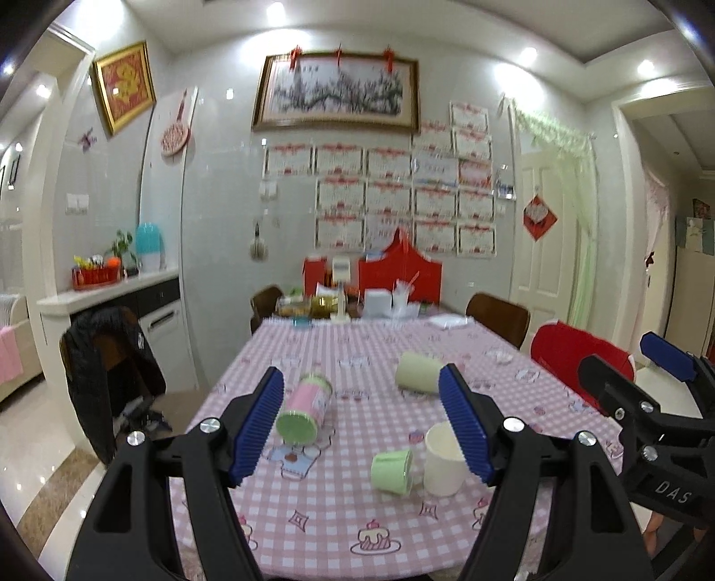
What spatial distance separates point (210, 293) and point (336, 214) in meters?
0.857

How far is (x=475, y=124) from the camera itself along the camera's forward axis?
1365mm

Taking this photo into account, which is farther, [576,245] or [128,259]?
[576,245]

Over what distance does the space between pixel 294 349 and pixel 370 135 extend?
48.47 inches

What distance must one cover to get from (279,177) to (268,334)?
0.929 meters

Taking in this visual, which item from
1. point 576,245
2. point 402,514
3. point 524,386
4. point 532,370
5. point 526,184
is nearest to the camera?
point 402,514

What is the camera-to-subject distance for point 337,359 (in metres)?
0.701

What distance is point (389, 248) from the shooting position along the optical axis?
1416 millimetres

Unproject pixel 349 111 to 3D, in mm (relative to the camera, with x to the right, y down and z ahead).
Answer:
(-57, -1048, 1292)

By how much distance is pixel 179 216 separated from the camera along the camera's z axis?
1.309 m

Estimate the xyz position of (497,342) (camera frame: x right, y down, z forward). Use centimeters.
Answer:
(44.9, 14.2, 81.0)

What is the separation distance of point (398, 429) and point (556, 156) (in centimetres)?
208.4

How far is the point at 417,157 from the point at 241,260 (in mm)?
1144

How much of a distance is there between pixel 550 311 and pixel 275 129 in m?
2.538

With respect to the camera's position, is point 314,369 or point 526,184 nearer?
point 314,369

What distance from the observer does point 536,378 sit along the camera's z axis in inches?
22.27

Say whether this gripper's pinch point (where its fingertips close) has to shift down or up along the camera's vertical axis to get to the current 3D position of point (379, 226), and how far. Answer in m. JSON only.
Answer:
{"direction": "up", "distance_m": 0.424}

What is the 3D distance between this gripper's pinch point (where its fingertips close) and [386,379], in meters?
0.501

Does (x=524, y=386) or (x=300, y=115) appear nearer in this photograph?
(x=524, y=386)

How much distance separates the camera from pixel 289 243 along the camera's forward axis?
4.702 ft

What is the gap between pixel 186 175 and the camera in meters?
1.278

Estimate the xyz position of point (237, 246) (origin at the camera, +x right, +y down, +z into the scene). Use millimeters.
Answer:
(-676, -287, 1407)

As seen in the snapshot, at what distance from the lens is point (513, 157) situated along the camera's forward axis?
1428mm

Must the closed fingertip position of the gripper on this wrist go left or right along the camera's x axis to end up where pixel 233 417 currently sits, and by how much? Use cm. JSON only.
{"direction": "left", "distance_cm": 4.2}

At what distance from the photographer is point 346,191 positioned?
1.404 m

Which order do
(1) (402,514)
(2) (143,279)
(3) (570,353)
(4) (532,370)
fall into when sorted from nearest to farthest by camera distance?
(1) (402,514), (4) (532,370), (3) (570,353), (2) (143,279)

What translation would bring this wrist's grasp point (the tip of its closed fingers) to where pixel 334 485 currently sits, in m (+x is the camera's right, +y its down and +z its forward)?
(-0.033, 0.212, 0.172)
